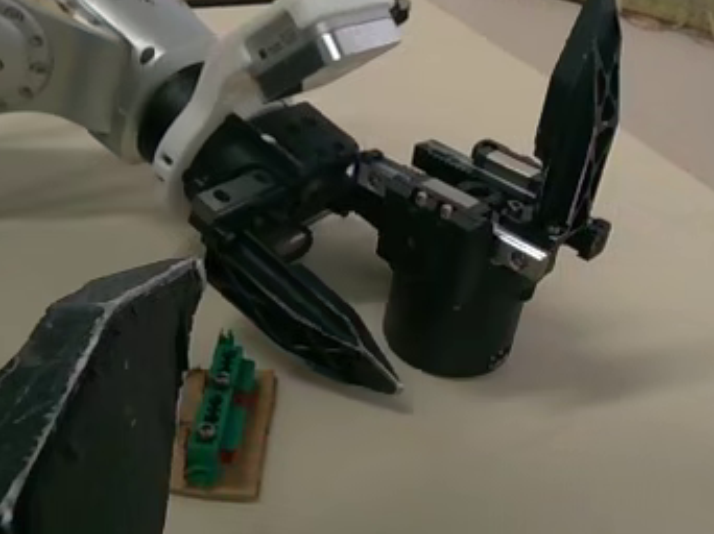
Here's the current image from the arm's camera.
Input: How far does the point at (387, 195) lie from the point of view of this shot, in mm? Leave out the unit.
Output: 273
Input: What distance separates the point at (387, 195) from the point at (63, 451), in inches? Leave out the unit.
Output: 8.4
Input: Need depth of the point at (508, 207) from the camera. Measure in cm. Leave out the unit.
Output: 25.9
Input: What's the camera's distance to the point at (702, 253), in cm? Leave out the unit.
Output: 37.7
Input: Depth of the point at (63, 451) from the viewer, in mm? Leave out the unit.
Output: 67
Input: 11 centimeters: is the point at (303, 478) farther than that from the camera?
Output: Yes
